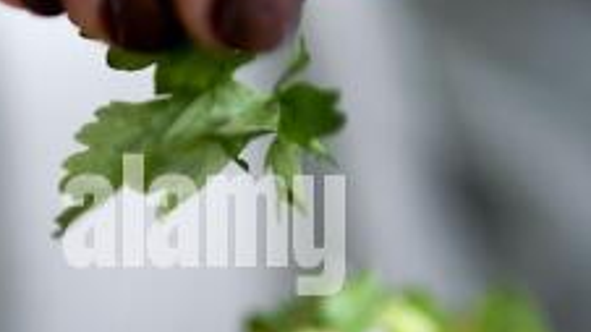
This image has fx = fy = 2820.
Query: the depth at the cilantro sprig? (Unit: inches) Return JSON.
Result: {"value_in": 12.6}
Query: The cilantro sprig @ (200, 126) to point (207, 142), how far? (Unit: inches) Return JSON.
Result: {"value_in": 0.1}
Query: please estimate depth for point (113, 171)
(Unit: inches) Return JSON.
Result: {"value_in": 12.7}
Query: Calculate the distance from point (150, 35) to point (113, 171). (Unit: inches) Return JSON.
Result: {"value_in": 1.2}
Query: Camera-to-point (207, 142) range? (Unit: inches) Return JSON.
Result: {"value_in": 12.7}
